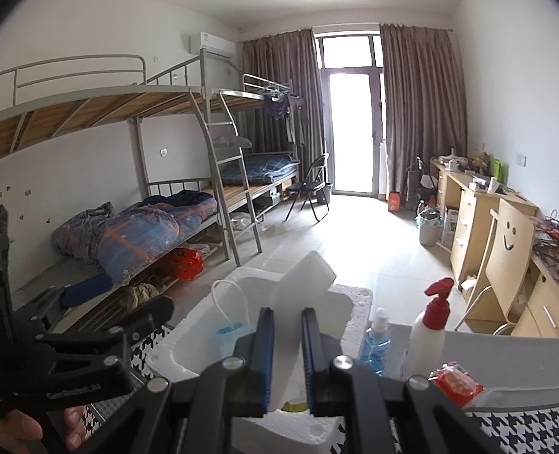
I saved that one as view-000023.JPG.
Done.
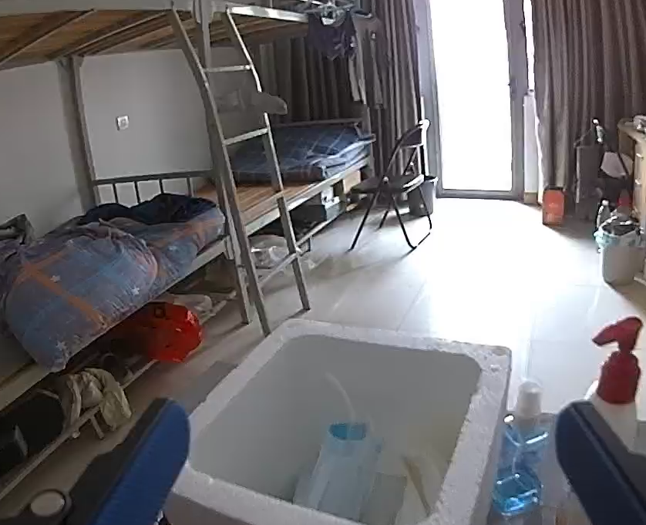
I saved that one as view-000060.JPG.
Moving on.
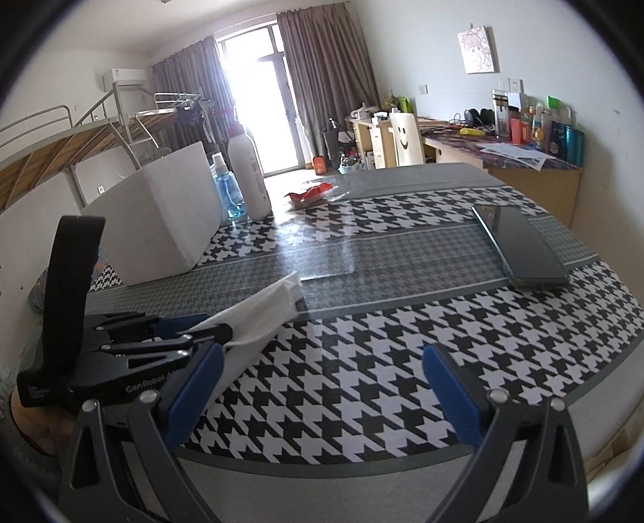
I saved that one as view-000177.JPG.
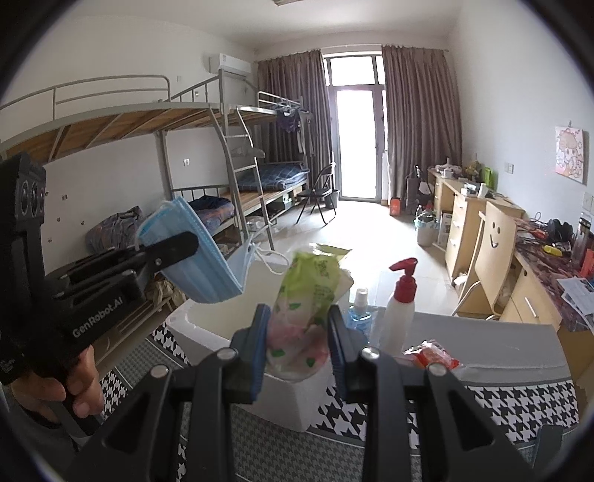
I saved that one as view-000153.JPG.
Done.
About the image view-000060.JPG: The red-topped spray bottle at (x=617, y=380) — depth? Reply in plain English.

The red-topped spray bottle at (x=617, y=380) sits 0.23 m from the camera.

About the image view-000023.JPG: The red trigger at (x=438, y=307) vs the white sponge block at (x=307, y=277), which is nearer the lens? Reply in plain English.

Measured from the camera, the closer of the red trigger at (x=438, y=307) and the white sponge block at (x=307, y=277) is the white sponge block.

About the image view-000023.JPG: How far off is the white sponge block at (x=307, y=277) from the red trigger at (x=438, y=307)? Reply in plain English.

The red trigger at (x=438, y=307) and the white sponge block at (x=307, y=277) are 0.16 m apart.

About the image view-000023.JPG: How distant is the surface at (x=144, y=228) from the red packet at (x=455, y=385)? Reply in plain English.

The actual distance between the red packet at (x=455, y=385) and the surface at (x=144, y=228) is close to 1.37 m.

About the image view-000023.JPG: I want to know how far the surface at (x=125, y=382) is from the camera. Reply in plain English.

The surface at (x=125, y=382) is at a depth of 0.08 m.

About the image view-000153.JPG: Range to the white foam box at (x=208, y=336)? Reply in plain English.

The depth of the white foam box at (x=208, y=336) is 0.20 m.

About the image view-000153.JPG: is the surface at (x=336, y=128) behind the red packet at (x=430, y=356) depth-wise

yep

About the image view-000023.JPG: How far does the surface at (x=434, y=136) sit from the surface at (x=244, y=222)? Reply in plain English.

The vector from the surface at (x=244, y=222) to the surface at (x=434, y=136) has a length of 2.68 m.

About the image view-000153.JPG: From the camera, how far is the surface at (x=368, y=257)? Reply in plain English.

The distance from the camera to the surface at (x=368, y=257) is 2.04 m.

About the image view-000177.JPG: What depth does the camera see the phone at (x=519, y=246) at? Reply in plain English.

Seen from the camera, the phone at (x=519, y=246) lies at a depth of 0.19 m.

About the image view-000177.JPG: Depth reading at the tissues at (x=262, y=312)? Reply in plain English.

From the lens, the tissues at (x=262, y=312) is about 0.19 m away.

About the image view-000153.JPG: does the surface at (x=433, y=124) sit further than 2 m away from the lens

yep

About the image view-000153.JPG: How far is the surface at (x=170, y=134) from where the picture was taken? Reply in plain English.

The surface at (x=170, y=134) sits 2.01 m from the camera.

